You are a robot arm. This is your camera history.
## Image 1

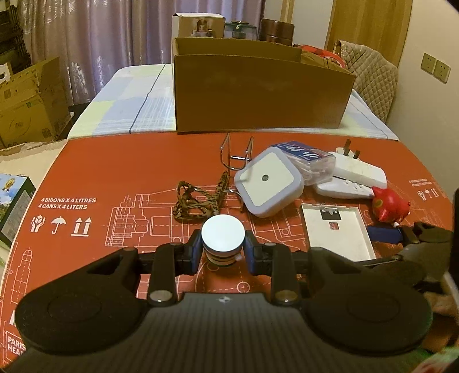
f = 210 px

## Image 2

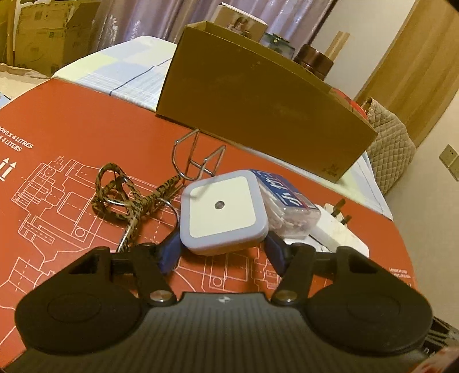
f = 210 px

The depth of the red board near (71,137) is 18.5 centimeters.
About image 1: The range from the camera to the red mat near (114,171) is 26.4 centimeters.
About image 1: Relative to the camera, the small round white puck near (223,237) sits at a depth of 13.8 centimeters.
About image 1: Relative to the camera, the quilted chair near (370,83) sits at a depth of 70.6 centimeters.
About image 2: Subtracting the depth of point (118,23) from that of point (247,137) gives -79.3 centimeters.
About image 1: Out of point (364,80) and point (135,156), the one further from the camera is point (364,80).
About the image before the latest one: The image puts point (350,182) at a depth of 26.2 centimeters.
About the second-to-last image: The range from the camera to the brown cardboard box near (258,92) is 31.3 centimeters.
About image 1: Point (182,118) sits 32.1 centimeters from the camera.
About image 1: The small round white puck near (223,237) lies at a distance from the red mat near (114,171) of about 20.1 centimeters.
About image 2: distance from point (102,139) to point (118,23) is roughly 155.7 centimeters
